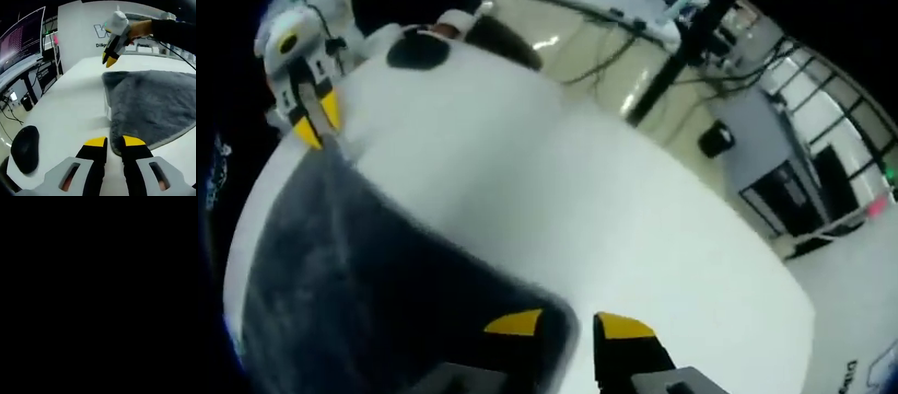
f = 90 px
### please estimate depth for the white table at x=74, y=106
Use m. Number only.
0.202

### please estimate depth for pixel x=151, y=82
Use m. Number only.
0.252

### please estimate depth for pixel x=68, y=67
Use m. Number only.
2.590

